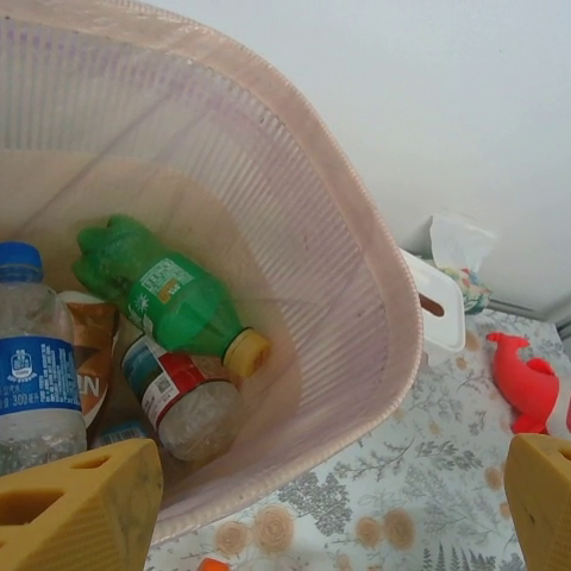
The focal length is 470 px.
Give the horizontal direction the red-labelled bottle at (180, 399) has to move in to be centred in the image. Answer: right
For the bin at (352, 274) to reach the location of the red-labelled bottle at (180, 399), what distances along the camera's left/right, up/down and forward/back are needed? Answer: left: 115 mm / down: 84 mm / forward: 56 mm
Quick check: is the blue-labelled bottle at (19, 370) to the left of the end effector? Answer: yes
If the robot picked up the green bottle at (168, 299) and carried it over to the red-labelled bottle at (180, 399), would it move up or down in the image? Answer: down
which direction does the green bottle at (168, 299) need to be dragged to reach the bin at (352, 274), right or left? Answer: right
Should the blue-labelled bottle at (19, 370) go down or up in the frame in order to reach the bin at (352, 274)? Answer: up
